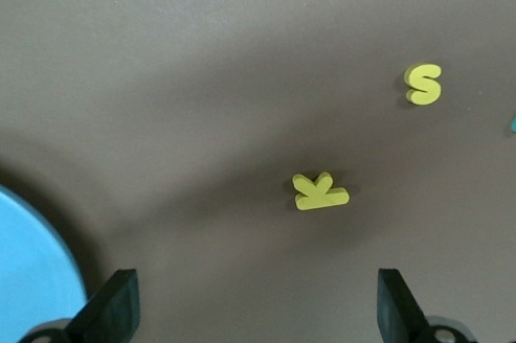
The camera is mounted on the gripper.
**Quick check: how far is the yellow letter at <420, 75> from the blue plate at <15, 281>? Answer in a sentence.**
I'd say 277 mm.

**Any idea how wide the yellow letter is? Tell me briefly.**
20 mm, roughly.

